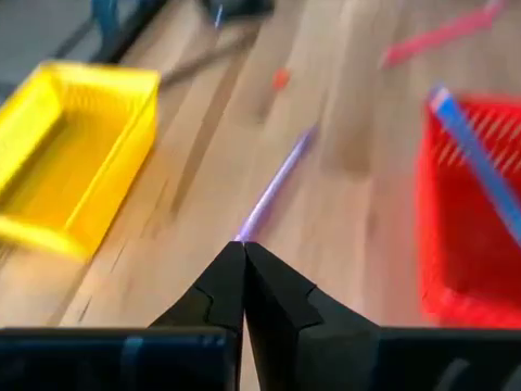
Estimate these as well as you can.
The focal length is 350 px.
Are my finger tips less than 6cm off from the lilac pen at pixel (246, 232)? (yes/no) No
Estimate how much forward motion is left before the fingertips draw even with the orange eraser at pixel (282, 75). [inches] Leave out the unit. 11.1
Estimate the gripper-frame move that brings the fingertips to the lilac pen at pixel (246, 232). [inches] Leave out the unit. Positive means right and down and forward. [0.4, 2.1, 5.1]
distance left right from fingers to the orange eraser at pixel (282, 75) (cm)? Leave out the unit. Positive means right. 5.7
